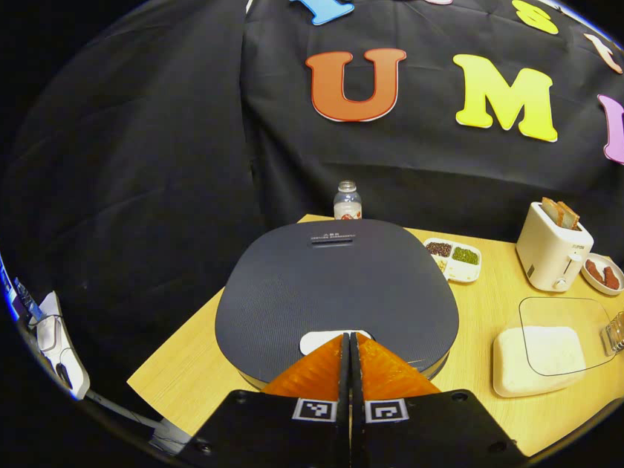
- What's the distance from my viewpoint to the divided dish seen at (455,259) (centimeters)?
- Approximately 48.4 centimeters
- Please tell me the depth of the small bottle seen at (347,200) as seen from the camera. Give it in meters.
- Approximately 0.510 meters
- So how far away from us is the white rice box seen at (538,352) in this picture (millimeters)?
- Approximately 180 millimeters
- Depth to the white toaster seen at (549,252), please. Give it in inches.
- Approximately 11.1 inches
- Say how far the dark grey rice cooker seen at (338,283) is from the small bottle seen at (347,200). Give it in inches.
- Approximately 13.6 inches
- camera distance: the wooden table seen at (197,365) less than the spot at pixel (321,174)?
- Yes
